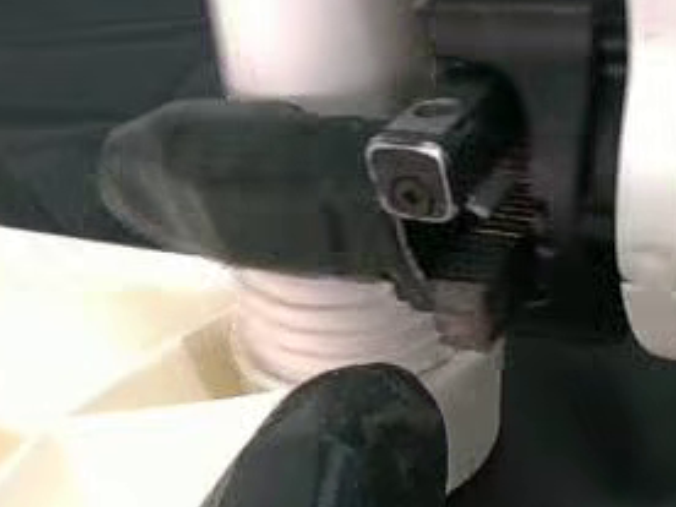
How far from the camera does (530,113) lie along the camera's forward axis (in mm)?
150

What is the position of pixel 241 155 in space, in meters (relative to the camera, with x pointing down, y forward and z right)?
(-0.014, 0.147, -0.013)

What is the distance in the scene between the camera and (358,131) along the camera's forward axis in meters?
0.138

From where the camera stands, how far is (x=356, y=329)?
173mm

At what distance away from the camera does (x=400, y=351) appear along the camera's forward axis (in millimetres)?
176

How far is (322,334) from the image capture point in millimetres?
175

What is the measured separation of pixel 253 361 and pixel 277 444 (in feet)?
0.373

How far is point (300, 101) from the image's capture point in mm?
156

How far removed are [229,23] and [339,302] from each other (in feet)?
0.157

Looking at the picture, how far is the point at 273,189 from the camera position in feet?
0.472

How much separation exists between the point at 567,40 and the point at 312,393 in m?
0.077

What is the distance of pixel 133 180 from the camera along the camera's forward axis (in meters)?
0.164

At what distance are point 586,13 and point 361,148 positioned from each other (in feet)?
0.124

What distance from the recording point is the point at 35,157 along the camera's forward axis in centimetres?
38.9

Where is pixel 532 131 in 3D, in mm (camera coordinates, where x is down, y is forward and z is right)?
(-19, 152, 30)

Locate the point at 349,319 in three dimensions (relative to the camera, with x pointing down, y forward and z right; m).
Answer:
(0.012, 0.172, 0.002)
